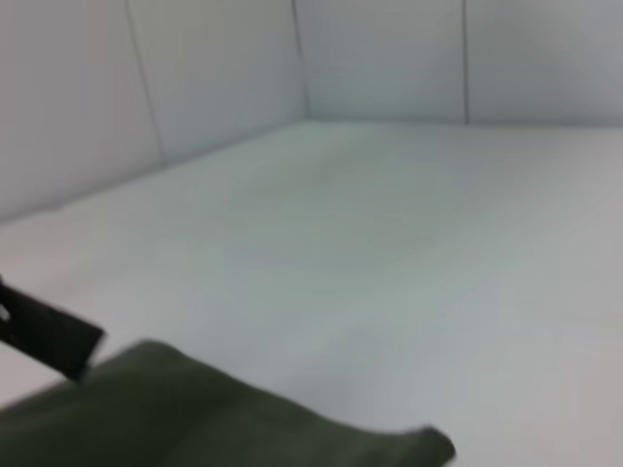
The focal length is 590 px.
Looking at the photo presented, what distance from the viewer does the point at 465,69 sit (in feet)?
3.355

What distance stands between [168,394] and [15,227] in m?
0.552

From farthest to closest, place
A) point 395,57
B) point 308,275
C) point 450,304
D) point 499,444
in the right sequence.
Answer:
point 395,57, point 308,275, point 450,304, point 499,444

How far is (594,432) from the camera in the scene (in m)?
0.317

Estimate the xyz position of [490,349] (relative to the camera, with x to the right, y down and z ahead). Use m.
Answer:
(0.117, 0.077, 0.402)

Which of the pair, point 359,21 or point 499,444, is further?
point 359,21

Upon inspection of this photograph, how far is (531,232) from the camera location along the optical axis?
58.0cm

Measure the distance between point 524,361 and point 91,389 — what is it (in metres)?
0.290

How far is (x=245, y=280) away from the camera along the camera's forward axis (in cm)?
56.0

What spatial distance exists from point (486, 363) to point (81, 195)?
75.6 cm

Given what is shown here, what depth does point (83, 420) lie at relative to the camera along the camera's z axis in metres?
0.375

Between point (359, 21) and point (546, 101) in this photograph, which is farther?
point (359, 21)

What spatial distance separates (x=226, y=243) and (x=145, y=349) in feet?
0.735

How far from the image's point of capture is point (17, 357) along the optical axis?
467 mm

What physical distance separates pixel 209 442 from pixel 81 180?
2.340ft

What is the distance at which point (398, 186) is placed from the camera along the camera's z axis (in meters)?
0.777

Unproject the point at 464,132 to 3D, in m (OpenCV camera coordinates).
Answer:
(0.249, -0.174, 0.998)

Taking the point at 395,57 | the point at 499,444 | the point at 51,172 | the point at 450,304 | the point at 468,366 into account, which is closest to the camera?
the point at 499,444

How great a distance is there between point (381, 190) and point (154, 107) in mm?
477

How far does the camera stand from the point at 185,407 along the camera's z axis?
376 millimetres

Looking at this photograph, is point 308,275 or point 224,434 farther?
point 308,275

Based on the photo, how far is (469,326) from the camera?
43.2 cm

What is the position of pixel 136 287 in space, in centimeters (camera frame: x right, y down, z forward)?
(-17.6, 5.0, 57.8)
